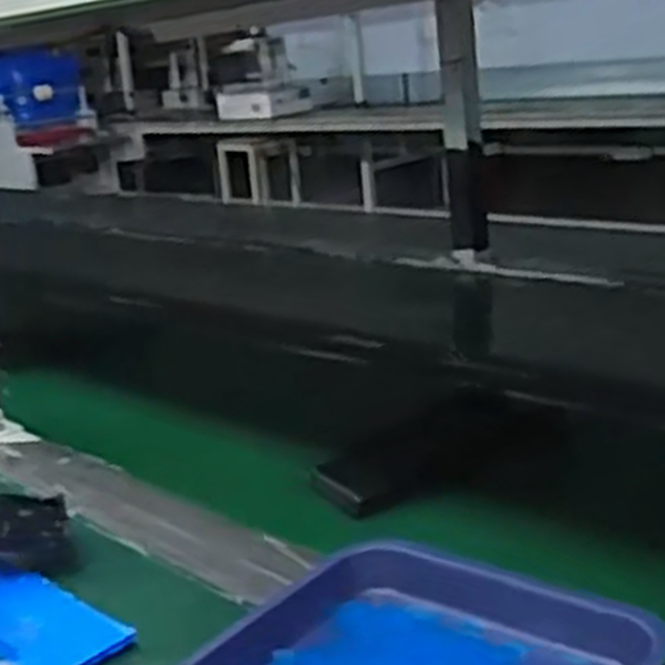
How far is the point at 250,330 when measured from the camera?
174.7 centimetres

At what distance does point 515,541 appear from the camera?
93.9cm

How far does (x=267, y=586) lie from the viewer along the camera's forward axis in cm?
71.9

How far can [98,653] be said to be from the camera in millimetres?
652

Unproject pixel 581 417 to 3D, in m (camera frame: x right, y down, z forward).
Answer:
(0.220, 0.077, 0.963)

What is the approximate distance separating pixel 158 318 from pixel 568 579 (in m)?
1.03

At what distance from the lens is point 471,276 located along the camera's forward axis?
1802 mm

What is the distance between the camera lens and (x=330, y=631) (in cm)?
67.5

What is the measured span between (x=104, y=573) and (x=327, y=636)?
0.630ft

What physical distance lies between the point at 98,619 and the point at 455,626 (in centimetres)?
23.0

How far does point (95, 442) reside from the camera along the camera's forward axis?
121.7 centimetres

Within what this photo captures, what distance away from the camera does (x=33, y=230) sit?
272.5 centimetres

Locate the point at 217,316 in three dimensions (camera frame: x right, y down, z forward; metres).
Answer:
(-0.197, -0.027, 1.775)

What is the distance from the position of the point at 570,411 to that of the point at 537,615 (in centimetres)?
35.6

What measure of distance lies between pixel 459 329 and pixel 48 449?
3.168ft

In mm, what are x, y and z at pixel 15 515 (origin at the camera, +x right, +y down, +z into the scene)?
(-247, 143, 802)

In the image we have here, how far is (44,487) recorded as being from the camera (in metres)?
0.93
